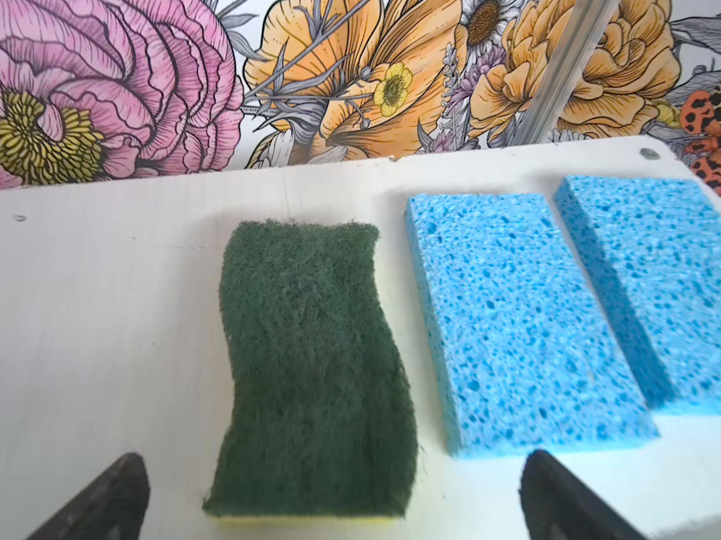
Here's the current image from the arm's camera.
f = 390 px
- What width must the gripper clear to close on the wavy dark-green sponge? Answer in a sentence.
- That'd be about 6 centimeters.
- what length is the wavy dark-green sponge
Tell me briefly.
- Roughly 10 centimeters.
